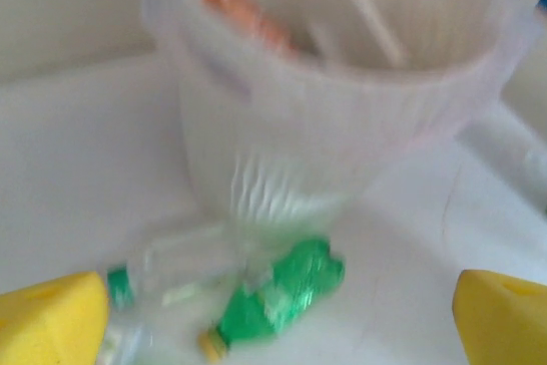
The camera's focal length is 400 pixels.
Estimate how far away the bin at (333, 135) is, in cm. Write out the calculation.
Physical size ≈ 23.5 cm
Edge pixels: (170, 63), (517, 63)
Size in the image = 517 - 170 = 347 px
Depth = focal length · physical size / size in the image = 400 · 23.5 / 347 = 27.1 cm
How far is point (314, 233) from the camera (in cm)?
46.3
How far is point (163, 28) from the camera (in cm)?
27.4
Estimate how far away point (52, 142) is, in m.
0.493
